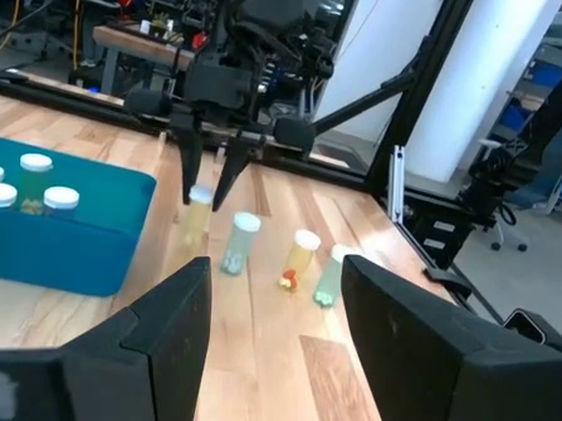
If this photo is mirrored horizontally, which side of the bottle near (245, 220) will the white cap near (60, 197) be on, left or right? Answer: right
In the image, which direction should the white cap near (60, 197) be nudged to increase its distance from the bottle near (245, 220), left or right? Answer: left
